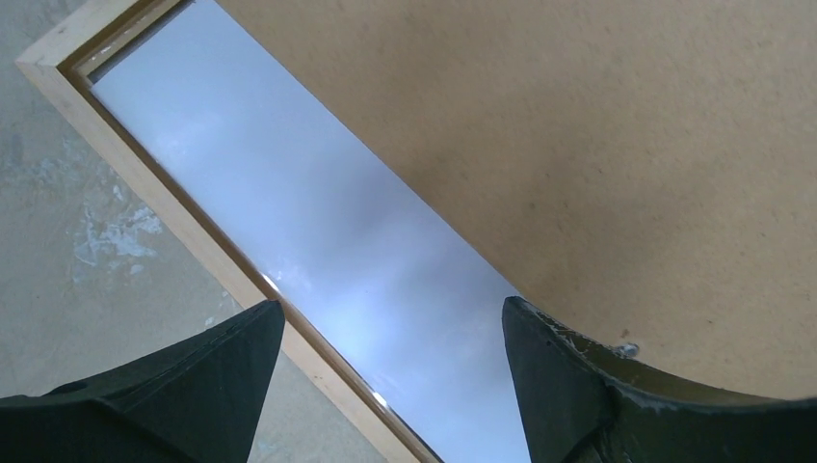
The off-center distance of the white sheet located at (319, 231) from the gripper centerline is 2.0 in to the left.
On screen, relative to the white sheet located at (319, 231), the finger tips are lower.
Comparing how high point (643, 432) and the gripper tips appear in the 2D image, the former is lower.
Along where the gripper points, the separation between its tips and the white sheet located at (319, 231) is 3.6 in.
